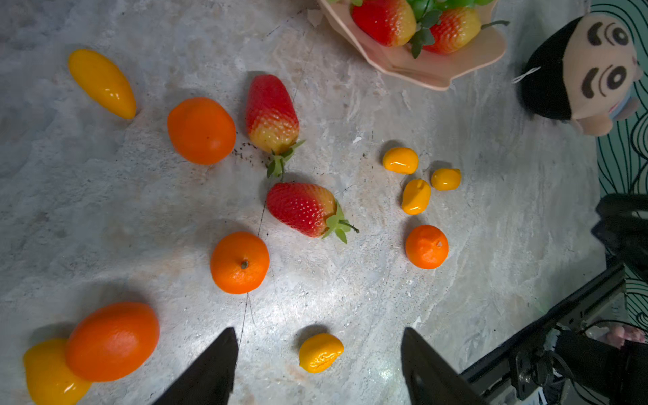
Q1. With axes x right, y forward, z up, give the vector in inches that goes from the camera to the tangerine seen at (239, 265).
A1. (-2.2, 6.2, -1.5)

